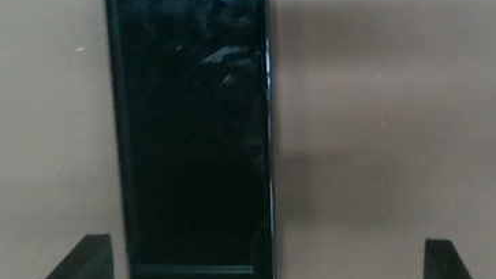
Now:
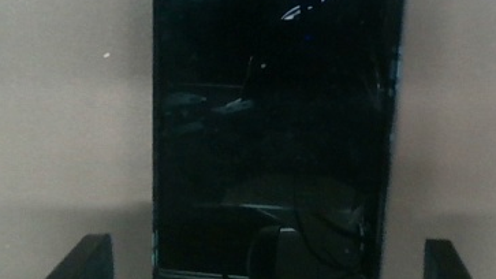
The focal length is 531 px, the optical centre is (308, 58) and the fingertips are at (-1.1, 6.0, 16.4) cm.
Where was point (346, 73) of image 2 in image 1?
[242, 62]
